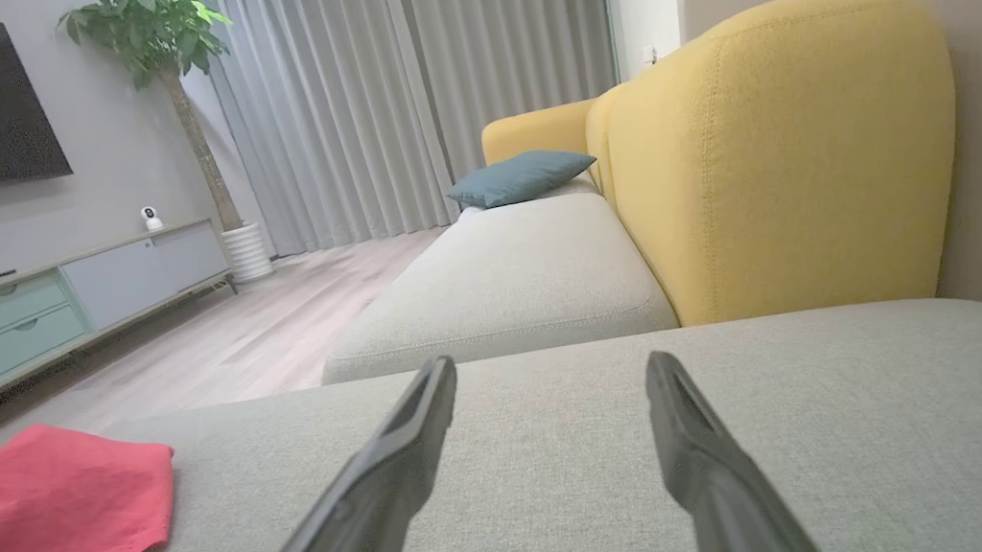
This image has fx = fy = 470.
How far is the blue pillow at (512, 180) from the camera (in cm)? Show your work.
Actual span ≈ 51.4 cm
Edges: (458, 202), (583, 154)
Apparent span = √((583 − 458)² + (202 − 154)²) = 134 px
Depth = focal length × actual span / apparent span = 470 × 51.4 / 134 = 180.3 cm
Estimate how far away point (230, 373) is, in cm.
169.9
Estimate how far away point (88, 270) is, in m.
2.059
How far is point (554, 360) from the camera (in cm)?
47.4
